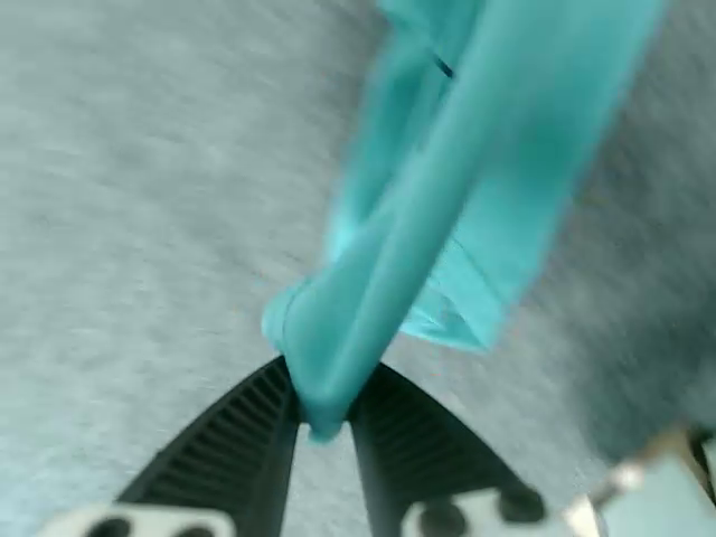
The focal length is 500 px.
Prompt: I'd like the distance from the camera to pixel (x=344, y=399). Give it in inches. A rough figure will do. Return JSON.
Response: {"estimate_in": 5}

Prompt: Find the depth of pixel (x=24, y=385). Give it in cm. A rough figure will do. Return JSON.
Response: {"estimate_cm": 34}

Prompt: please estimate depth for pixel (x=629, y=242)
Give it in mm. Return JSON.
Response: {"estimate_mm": 223}

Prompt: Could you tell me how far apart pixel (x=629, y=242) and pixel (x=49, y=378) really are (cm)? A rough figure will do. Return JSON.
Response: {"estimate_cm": 35}

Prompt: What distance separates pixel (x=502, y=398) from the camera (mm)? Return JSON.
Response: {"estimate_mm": 249}

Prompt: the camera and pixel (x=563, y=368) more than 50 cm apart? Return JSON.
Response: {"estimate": false}

